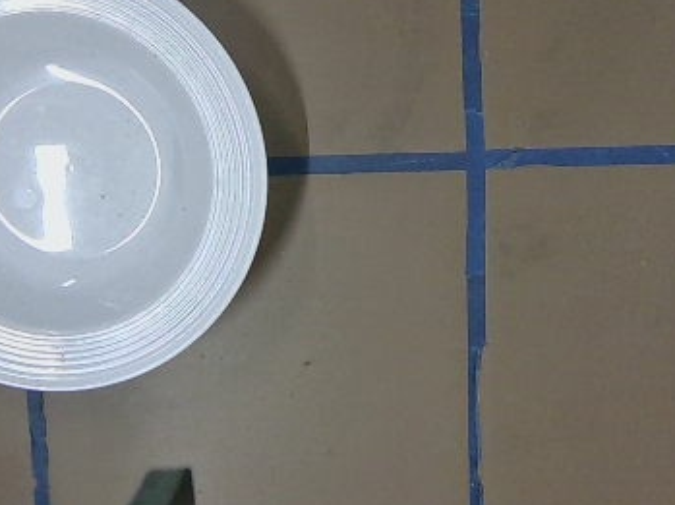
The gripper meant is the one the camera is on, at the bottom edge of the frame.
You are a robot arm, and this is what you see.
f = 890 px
Please report the left/right offset of the white round plate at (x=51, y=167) from the gripper. Give it in inches. -> left 8
What is the distance between the camera and the white round plate, in inches? Leave out the unit. -> 19
To center the gripper's aim on the white round plate, which vertical direction in the camera picture? -> up
